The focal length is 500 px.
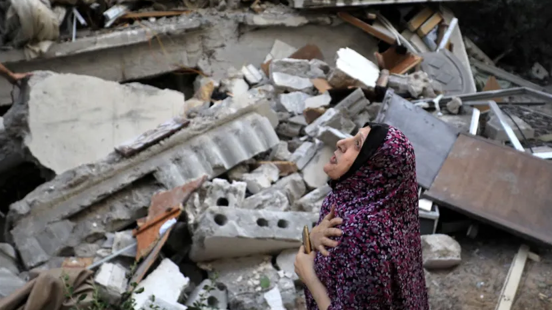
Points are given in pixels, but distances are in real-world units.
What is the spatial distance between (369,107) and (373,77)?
29.1 inches

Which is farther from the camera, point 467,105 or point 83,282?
point 467,105

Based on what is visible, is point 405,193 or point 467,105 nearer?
point 405,193

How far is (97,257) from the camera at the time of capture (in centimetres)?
400

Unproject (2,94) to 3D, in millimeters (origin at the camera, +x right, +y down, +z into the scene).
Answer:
(-3200, -711, 5920)

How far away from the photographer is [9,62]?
5.72 m

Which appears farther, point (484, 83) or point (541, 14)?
point (541, 14)

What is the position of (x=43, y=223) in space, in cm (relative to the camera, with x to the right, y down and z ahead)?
(-188, 55, 411)

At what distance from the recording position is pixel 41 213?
4.16 meters

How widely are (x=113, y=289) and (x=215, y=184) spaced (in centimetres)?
130

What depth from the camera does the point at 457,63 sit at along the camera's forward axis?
290 inches

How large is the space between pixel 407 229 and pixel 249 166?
3164 mm

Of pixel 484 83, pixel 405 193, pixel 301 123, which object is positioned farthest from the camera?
pixel 484 83

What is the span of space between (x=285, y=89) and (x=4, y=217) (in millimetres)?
3489

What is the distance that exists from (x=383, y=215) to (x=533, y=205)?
123 inches

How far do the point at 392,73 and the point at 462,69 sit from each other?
113 cm

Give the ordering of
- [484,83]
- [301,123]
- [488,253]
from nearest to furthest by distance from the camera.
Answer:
[488,253] < [301,123] < [484,83]

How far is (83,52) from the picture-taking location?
6128 millimetres

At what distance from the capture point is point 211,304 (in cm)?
375

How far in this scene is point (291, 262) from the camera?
415 centimetres

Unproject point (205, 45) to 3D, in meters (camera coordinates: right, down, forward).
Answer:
(-1.01, -1.56, 7.13)

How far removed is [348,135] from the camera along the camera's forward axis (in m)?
5.24

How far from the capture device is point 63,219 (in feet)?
13.6
